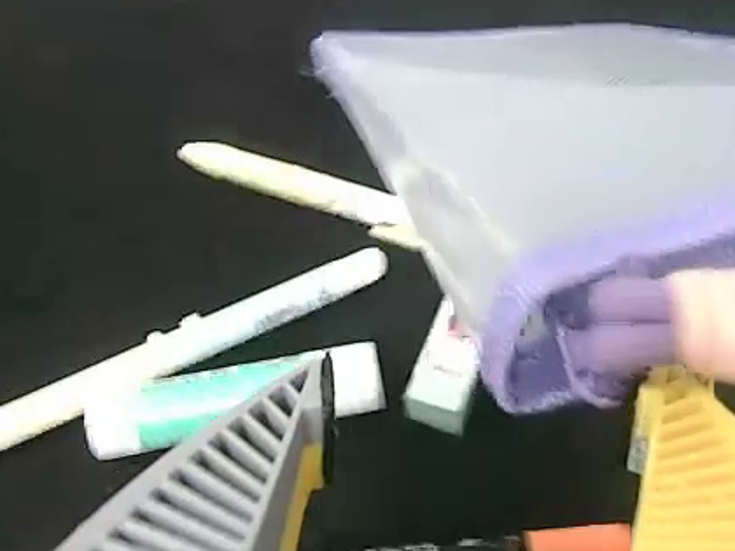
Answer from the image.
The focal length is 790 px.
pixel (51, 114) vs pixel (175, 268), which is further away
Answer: Pixel (51, 114)
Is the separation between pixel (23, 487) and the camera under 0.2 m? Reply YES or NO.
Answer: NO
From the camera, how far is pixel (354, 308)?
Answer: 0.277 m
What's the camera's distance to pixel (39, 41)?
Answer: 0.411 m
